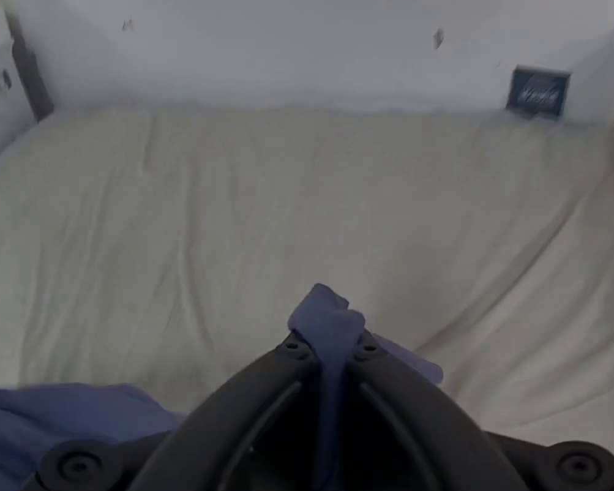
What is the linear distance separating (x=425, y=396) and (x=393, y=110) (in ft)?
2.845

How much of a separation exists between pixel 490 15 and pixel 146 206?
930mm

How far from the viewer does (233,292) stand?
49.8 centimetres

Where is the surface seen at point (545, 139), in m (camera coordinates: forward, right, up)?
(0.674, 0.573, 0.232)

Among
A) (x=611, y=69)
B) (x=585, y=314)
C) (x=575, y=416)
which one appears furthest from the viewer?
(x=611, y=69)

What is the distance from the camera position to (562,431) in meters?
0.301

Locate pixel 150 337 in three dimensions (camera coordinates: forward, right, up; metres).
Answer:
(0.455, -0.218, -0.136)

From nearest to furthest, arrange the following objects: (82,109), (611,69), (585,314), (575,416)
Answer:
(575,416) < (585,314) < (611,69) < (82,109)

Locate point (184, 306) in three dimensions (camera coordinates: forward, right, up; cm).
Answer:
(48.6, -17.6, -9.2)

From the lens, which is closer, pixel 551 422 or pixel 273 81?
pixel 551 422

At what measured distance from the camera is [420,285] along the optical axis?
47.2cm

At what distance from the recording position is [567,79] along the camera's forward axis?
2.325 ft

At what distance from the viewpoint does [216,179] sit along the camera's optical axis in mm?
687

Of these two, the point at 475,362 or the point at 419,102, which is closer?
the point at 475,362

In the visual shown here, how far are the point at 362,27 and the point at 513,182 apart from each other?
554 millimetres

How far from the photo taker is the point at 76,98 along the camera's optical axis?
3.883ft

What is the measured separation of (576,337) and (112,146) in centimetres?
107.2

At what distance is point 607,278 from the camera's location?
0.399m

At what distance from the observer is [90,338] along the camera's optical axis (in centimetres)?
45.5

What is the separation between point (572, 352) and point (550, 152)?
19.23 inches

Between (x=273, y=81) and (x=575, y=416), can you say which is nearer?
(x=575, y=416)

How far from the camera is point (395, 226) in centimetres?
55.5

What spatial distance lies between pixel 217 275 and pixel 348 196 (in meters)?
0.266
